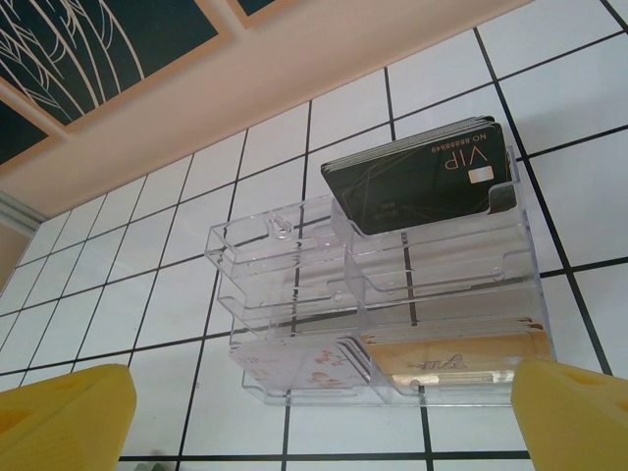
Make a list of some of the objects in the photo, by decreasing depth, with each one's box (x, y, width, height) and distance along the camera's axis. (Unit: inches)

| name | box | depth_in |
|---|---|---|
| framed dark picture | [0, 0, 228, 127] | 19.5 |
| clear acrylic card holder | [206, 161, 347, 245] | 13.6 |
| gold card | [366, 330, 186, 57] | 8.2 |
| black VIP card | [321, 117, 195, 118] | 7.6 |

